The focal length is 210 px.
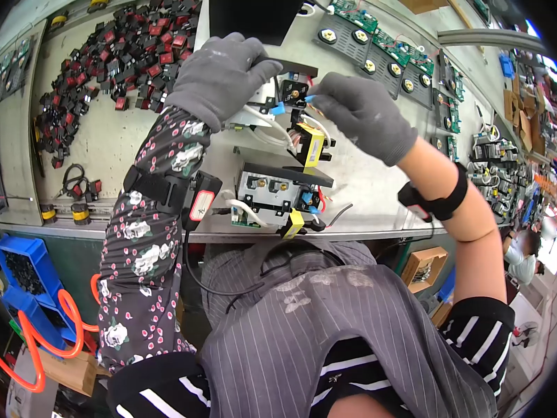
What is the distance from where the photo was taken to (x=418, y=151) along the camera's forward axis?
19.2 centimetres

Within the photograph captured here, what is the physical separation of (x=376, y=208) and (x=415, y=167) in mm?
341

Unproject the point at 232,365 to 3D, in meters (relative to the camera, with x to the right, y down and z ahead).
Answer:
(-0.040, 0.145, 0.157)

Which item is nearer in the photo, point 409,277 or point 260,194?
point 260,194

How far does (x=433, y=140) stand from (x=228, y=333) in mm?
655

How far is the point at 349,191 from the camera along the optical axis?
1.588 feet

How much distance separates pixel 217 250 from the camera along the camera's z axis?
493 millimetres

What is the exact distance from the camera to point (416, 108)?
0.447 metres

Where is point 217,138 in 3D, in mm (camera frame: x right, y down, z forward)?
(-114, -133, 378)

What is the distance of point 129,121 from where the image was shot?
14.53 inches

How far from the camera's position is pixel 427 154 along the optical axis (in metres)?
0.192

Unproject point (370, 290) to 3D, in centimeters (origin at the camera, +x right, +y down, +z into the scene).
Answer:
(11.2, 9.7, 22.8)

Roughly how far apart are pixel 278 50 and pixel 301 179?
0.269m

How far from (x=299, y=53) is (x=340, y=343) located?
463 millimetres

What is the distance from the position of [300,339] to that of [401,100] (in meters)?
0.552

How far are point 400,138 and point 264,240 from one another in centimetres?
33.2

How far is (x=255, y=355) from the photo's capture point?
16.4 cm

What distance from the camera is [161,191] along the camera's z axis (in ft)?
0.574

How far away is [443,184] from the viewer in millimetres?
198
